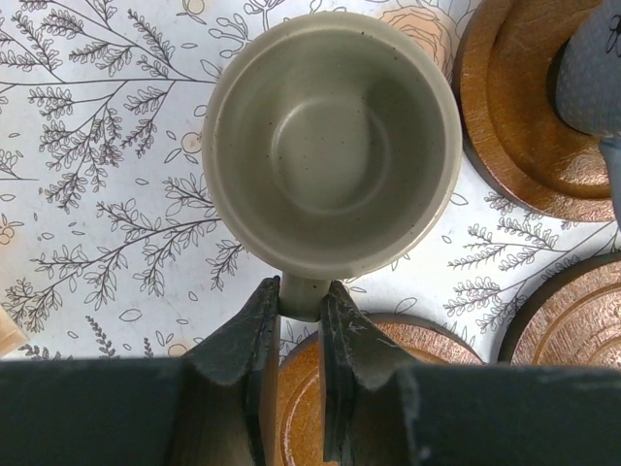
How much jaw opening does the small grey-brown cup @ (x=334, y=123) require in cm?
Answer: 6.6
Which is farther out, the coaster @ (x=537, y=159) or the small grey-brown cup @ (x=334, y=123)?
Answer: coaster
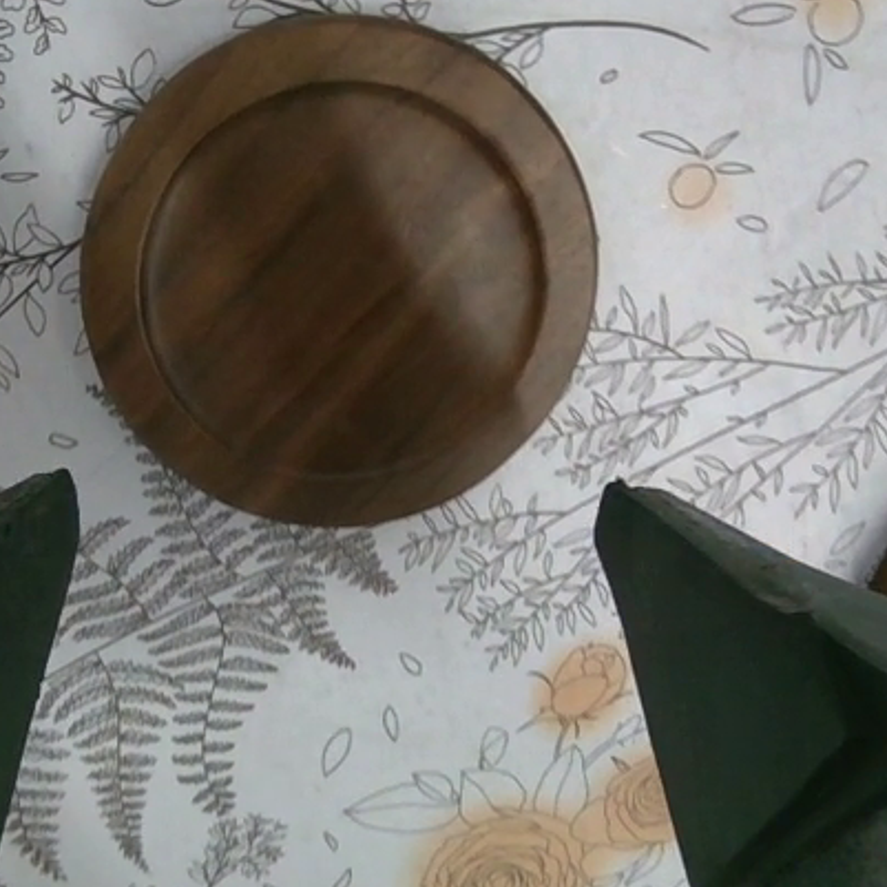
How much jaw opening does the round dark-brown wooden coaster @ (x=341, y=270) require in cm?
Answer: 8.7
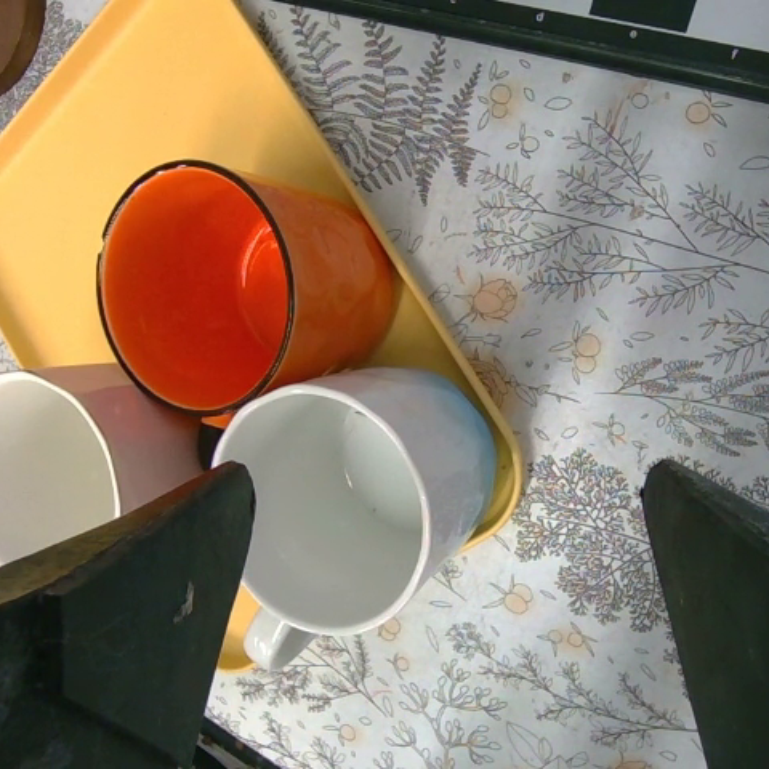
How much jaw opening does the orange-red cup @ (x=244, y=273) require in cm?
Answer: 11.2
